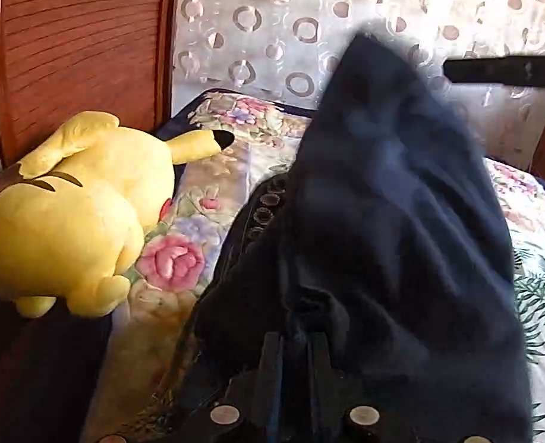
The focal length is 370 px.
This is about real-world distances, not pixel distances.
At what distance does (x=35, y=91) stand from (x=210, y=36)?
59.21 inches

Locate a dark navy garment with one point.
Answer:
(394, 225)

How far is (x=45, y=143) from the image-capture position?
0.46 m

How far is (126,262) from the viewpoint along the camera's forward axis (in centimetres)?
45.7

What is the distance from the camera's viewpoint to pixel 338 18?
1647mm

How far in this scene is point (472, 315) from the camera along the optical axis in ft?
0.45

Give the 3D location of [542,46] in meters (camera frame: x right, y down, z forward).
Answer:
(1.465, -1.029, 1.470)

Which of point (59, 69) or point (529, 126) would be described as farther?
point (529, 126)

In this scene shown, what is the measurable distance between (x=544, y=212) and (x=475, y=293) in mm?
1288

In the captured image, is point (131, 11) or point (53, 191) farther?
point (131, 11)

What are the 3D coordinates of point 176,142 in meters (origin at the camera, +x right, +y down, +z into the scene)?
(-0.173, -0.144, 0.642)

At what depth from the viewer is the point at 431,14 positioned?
1555 mm

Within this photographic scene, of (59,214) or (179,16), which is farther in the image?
(179,16)

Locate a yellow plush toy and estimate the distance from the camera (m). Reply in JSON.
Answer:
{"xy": [73, 219], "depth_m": 0.402}

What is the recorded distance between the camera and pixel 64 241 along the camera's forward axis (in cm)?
38.3

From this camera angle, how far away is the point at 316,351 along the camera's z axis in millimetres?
102

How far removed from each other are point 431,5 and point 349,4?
1.396 feet

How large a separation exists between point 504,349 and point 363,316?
70 millimetres

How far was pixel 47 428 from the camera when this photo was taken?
13.60 inches
